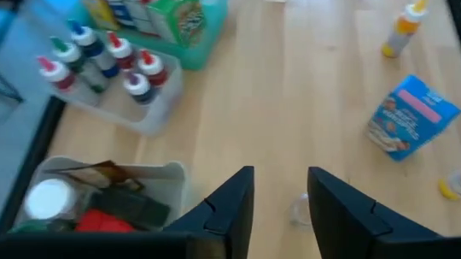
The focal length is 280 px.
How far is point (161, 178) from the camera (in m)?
0.416
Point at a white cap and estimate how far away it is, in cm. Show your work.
Pixel: (51, 198)
Endpoints: (41, 182), (57, 216)
Apparent size = sqrt((57 - 41)^2 + (216 - 182)^2) = 38 px
True size ≈ 4.4 cm
Depth = focal length * true size / apparent size = 280 * 4.4 / 38 = 32.4 cm
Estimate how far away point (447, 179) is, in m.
0.392
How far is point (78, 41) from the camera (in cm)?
42.1
